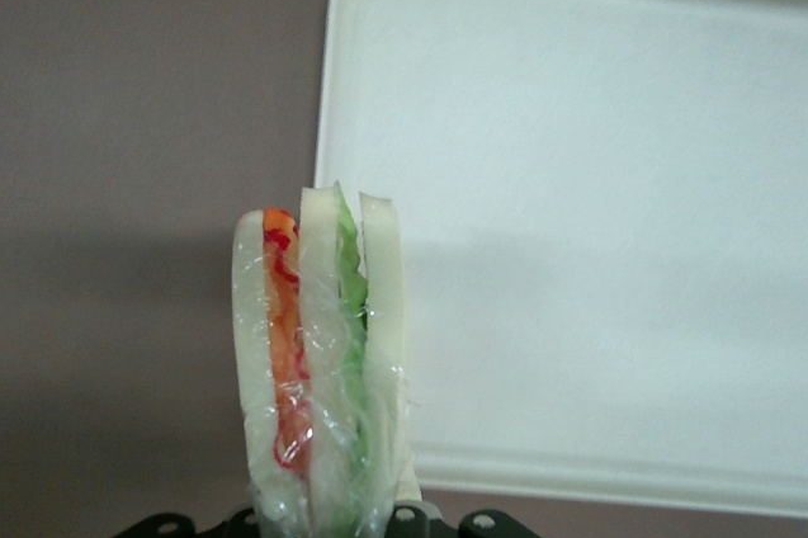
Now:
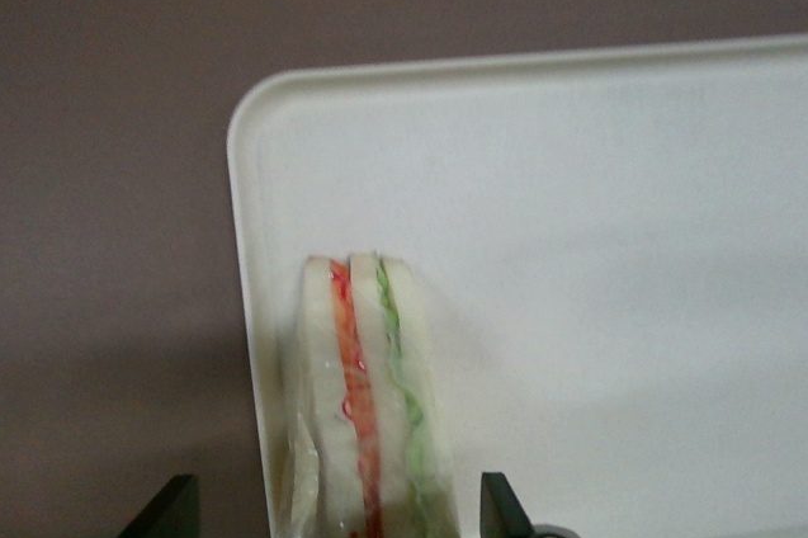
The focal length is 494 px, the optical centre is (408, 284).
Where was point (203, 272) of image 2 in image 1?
[284, 118]
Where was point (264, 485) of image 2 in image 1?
hidden
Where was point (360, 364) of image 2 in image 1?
moved
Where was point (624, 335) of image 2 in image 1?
[658, 266]
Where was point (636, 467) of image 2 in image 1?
[635, 386]
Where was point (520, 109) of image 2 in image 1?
[620, 22]
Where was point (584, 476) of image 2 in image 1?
[586, 383]
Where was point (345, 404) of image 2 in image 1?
moved
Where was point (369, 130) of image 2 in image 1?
[469, 11]
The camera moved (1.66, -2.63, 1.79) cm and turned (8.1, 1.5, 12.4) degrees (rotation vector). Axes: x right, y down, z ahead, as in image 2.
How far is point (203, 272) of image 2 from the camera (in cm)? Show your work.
Same point in image 1: (284, 118)
Lens distortion: small
With the camera's turn undone = (284, 118) rotated by (-8.1, -1.5, -12.4) degrees = (250, 222)
Parallax in y = 222 - 272 = -50 px
Pixels from centre = 222 - 284 = -62 px
Depth = (focal length * move down - pixels from centre * move ahead) / parallax = (494 * (-2.63) - (-62) * 1.79) / (-50) = (-1299.22 - (-110.98)) / (-50) = -1188.24 / (-50) = 23.8 cm
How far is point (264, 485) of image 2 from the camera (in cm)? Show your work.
Same point in image 1: hidden, so can't triangulate
Depth by eye ≈ 23.7 cm
